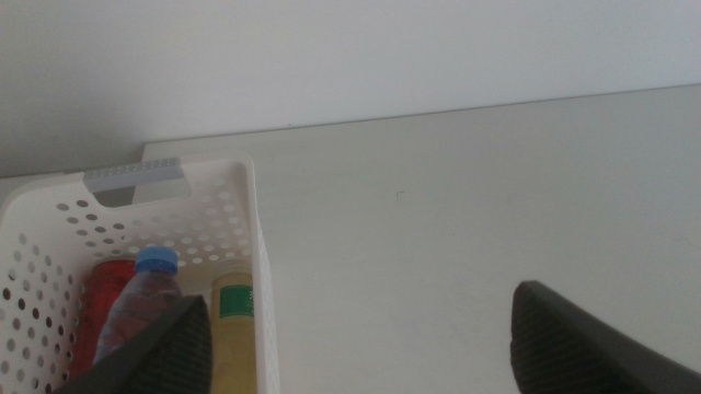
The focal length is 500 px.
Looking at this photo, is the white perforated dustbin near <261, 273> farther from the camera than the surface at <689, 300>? no
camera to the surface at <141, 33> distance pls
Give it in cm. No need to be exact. roughly 49 cm
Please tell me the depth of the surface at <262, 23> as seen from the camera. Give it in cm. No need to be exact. roughly 49 cm
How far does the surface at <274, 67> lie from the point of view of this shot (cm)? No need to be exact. roughly 53 cm
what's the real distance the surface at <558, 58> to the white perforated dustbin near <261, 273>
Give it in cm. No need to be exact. roughly 42 cm
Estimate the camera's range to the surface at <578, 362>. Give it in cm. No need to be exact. roughly 9 cm
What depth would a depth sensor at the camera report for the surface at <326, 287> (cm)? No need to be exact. roughly 46 cm
